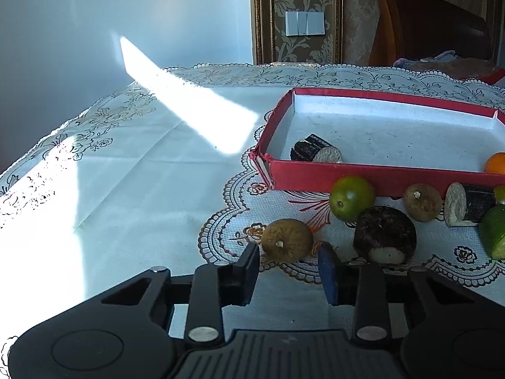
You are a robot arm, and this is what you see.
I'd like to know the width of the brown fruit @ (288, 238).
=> 3.0cm wide.
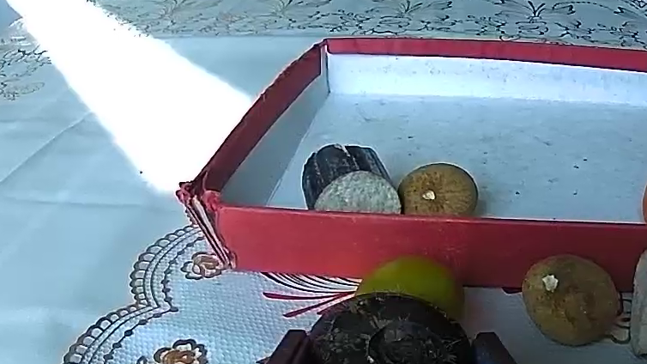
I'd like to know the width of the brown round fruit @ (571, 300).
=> 2.8cm wide.
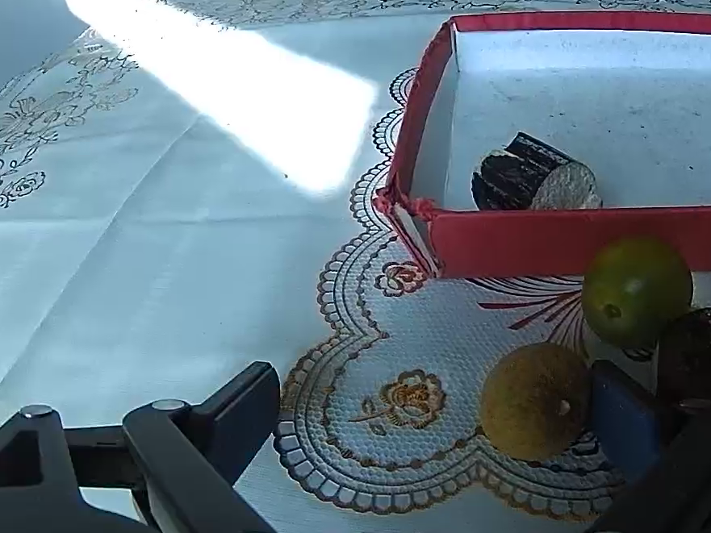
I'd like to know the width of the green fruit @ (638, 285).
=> 3.3cm wide.
